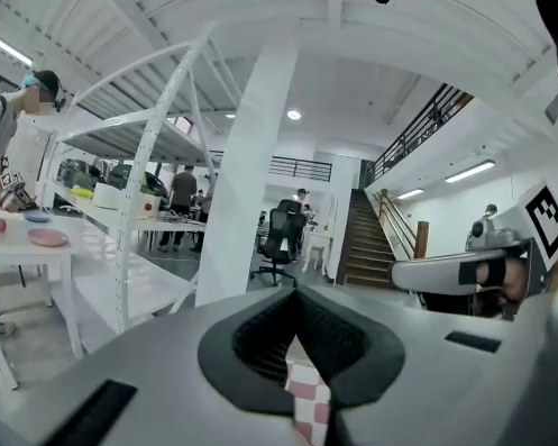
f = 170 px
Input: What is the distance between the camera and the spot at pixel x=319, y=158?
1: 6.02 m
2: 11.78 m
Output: 1
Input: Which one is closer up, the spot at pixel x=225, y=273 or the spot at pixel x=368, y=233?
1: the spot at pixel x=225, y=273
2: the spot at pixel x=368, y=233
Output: 1
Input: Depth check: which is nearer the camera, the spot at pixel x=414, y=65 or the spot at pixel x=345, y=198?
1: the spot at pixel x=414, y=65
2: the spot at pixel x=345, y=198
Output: 1
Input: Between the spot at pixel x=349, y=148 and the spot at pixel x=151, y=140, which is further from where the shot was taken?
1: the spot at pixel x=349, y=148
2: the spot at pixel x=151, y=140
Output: 1
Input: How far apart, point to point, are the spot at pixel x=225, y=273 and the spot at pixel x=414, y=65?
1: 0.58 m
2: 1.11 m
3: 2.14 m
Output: 3
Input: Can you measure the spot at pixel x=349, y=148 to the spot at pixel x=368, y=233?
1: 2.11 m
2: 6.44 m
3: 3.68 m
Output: 3
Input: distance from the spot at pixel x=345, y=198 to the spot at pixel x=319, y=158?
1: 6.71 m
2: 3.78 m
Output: 2
